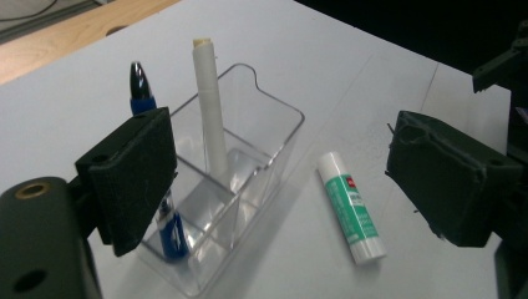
If this photo were printed on thin paper and viewed through the back against a light, would the white stick at (204, 50) appear to the left or right of the glue stick at (367, 248)? -> right
Would a robot that believes the glue stick at (367, 248) is further right than the white stick at (204, 50) in this view be mistaken? -> no
Treating the picture as a map oriented with north at the top, which is further south: the white stick at (204, 50) or the glue stick at (367, 248)? -> the glue stick
